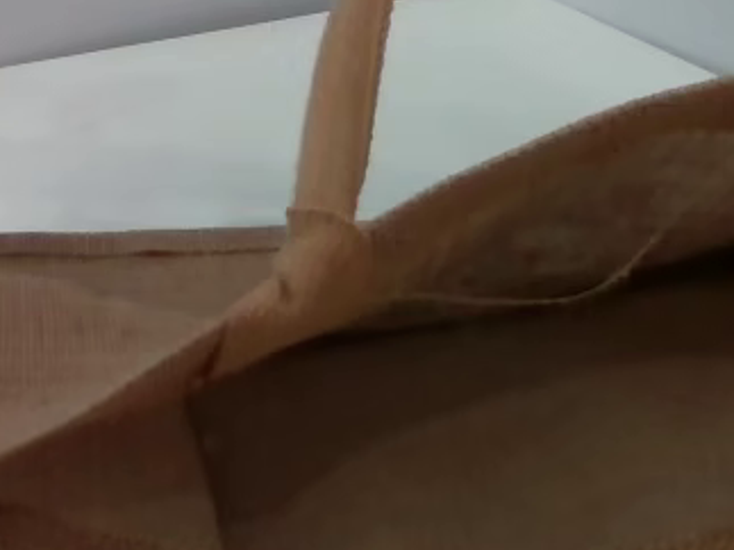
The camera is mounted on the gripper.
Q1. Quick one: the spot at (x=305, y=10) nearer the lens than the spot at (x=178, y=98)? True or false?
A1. false

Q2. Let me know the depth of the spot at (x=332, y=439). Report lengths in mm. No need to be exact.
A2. The range from the camera to the spot at (x=332, y=439) is 438 mm.

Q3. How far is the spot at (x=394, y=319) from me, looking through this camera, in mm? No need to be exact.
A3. Along the camera's viewing axis, the spot at (x=394, y=319) is 503 mm out.

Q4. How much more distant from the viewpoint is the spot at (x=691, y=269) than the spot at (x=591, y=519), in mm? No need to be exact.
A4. In this image, the spot at (x=691, y=269) is behind the spot at (x=591, y=519) by roughly 136 mm.

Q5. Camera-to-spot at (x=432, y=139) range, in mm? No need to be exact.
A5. The camera sees the spot at (x=432, y=139) at a depth of 684 mm.

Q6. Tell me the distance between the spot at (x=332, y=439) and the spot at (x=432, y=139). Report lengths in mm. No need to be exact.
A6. Measured in 3D, the distance from the spot at (x=332, y=439) to the spot at (x=432, y=139) is 277 mm.

